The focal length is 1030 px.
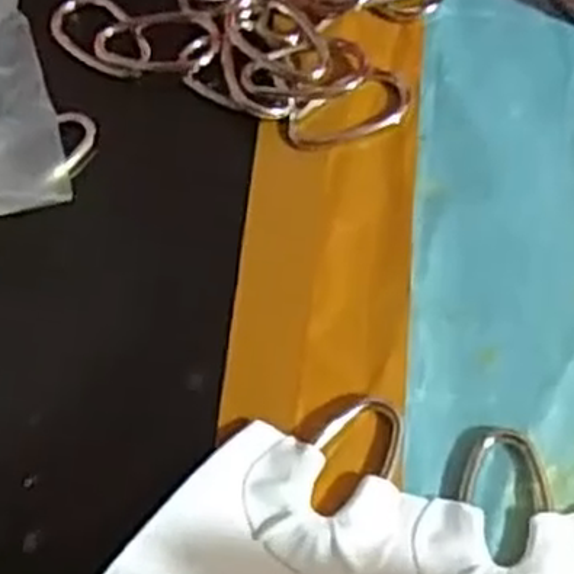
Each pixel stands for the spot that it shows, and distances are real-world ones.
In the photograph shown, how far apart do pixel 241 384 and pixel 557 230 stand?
0.276ft

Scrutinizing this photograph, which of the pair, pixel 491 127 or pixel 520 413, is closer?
pixel 520 413

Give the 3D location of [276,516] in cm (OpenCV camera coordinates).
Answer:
(-0.2, 4.8, 21.8)

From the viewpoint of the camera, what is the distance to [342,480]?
0.736 feet

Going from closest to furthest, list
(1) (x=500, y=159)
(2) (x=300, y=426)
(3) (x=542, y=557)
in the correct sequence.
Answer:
(3) (x=542, y=557) → (2) (x=300, y=426) → (1) (x=500, y=159)

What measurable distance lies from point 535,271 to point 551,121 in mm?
45

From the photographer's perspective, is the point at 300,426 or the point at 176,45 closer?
the point at 300,426

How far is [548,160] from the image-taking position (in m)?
0.258

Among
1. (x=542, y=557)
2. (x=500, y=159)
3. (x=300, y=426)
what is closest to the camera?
(x=542, y=557)

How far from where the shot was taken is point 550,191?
10.00 inches

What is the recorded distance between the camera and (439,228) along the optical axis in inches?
9.86

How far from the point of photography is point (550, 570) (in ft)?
0.687

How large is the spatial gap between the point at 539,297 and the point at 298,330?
5.7 centimetres

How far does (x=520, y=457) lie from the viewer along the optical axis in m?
0.224

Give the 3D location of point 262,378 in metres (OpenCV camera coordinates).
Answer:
(-0.006, 0.021, 0.239)

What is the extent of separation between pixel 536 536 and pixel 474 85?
0.395 feet

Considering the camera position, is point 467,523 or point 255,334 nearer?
point 467,523

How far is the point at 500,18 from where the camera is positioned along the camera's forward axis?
282 millimetres

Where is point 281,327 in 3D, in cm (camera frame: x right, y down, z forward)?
(-0.1, 1.0, 24.5)

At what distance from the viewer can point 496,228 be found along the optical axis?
250 millimetres

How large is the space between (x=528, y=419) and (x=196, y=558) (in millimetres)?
78

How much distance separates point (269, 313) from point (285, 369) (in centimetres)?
1.5

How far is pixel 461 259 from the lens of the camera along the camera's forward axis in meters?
0.246
